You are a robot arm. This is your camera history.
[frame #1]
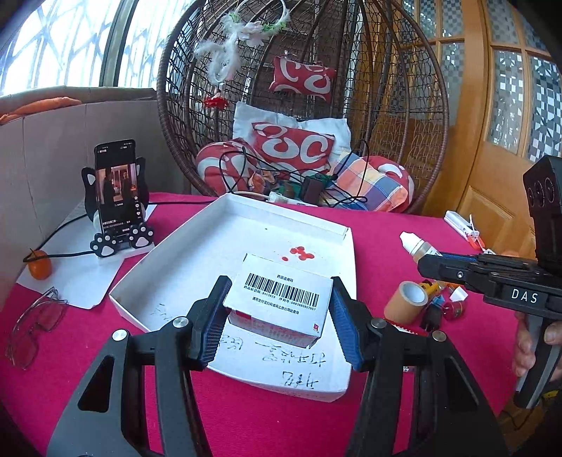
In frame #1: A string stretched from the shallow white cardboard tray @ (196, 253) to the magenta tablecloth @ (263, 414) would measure 23.8 cm.
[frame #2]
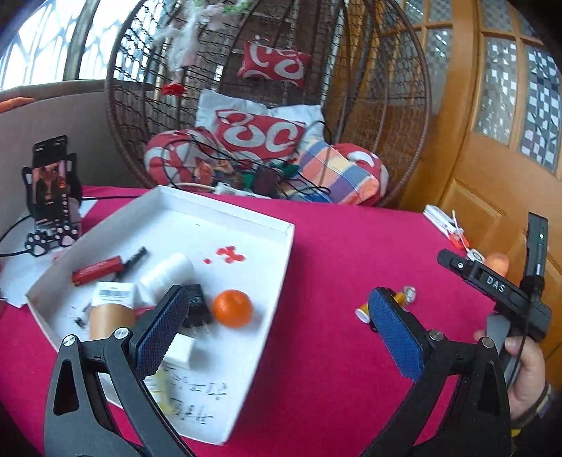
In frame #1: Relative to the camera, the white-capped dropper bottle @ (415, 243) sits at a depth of 15.9 cm.
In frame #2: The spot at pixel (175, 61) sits 42.7 cm from the camera.
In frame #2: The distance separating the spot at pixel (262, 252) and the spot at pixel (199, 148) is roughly 36.2 cm.
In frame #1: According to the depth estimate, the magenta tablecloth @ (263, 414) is 13.9 cm from the camera.
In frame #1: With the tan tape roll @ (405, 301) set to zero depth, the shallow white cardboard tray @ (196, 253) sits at 7.7 cm.
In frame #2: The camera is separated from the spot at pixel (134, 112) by 44.2 cm.
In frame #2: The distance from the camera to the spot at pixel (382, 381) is 17.2 cm.
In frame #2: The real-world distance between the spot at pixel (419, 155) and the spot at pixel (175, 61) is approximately 79.4 cm.
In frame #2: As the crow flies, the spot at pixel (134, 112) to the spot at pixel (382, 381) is 76.8 cm.
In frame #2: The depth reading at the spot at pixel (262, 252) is 31.9 cm.
